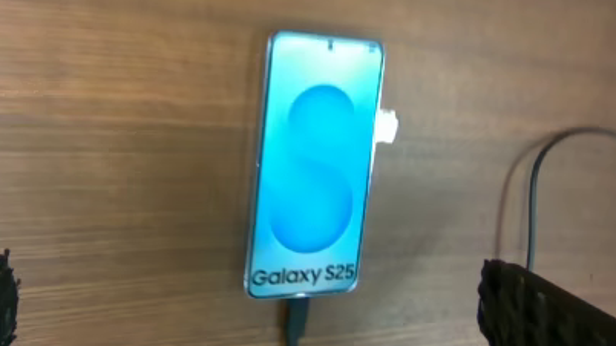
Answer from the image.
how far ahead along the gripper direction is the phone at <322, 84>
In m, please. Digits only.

0.176

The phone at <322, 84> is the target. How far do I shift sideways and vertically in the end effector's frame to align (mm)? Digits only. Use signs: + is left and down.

-36, 33

